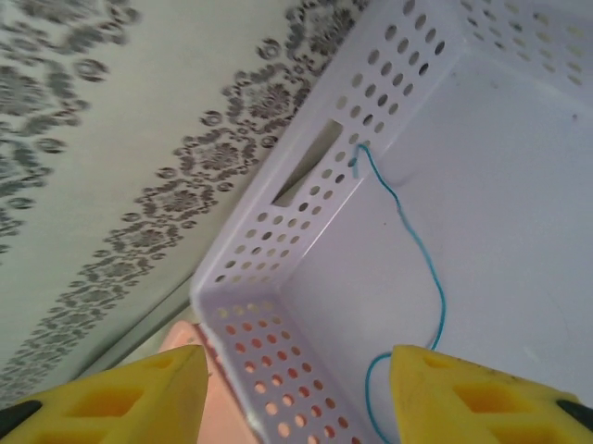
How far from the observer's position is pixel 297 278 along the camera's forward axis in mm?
303

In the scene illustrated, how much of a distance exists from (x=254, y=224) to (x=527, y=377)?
0.604ft

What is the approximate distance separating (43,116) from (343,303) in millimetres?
224

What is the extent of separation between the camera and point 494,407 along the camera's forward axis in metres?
0.071

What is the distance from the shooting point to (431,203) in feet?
0.785

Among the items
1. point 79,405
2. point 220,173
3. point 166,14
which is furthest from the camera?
point 220,173

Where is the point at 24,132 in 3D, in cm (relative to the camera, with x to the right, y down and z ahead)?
(-15.1, -5.2, 20.0)

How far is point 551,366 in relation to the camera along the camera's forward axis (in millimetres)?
192

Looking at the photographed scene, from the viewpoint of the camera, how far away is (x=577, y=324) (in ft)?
0.614

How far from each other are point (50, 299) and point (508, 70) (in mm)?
437

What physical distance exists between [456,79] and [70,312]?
439mm

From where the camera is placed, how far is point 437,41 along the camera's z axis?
219 millimetres

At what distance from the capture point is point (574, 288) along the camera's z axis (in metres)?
0.189

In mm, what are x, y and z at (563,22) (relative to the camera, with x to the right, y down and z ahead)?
(109, -83, 147)

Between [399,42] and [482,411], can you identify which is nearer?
[482,411]

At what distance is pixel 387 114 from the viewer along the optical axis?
0.798 ft

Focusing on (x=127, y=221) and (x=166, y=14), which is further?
(x=127, y=221)
